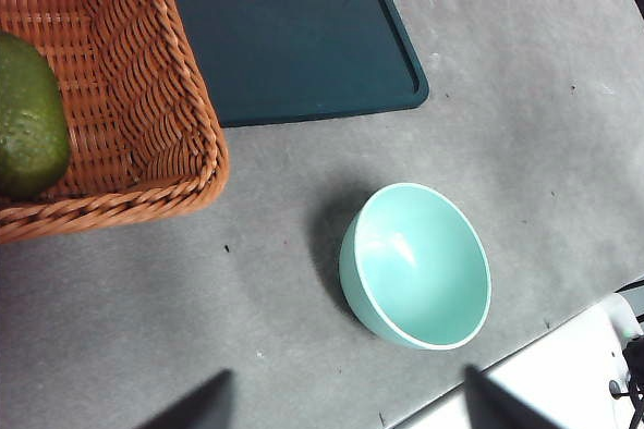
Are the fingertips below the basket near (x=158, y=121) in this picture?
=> Yes
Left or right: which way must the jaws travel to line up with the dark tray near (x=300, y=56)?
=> left
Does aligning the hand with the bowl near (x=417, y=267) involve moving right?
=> Yes
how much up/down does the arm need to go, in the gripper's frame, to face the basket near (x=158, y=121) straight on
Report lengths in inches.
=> 1.8 up
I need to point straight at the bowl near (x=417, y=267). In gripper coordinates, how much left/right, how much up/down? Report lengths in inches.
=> 2.1 to the right / 2.9 down
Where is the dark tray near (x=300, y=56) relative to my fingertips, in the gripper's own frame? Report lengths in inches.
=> 1.7 to the left / 3.4 up / 13.3 forward
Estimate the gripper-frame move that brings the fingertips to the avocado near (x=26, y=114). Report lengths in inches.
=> 5.9 to the left / 2.2 up / 5.1 forward
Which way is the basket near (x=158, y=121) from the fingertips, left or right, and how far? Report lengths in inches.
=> 4.4 to the left
